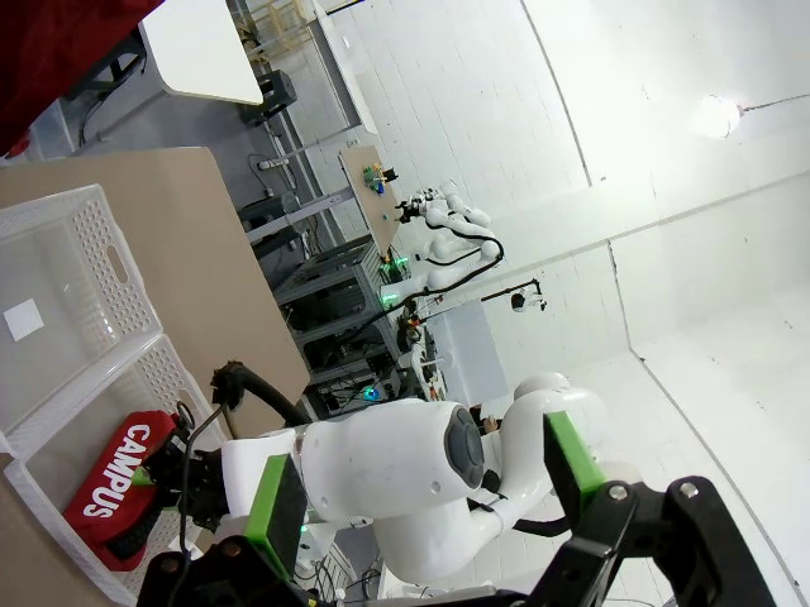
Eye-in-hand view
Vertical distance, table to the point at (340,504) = 32.1 centimetres
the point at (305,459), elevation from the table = 30.5 centimetres
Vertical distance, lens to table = 47.5 centimetres
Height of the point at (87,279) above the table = 0.0 centimetres
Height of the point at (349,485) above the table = 33.5 centimetres
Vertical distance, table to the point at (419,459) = 39.2 centimetres
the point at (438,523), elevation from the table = 37.5 centimetres
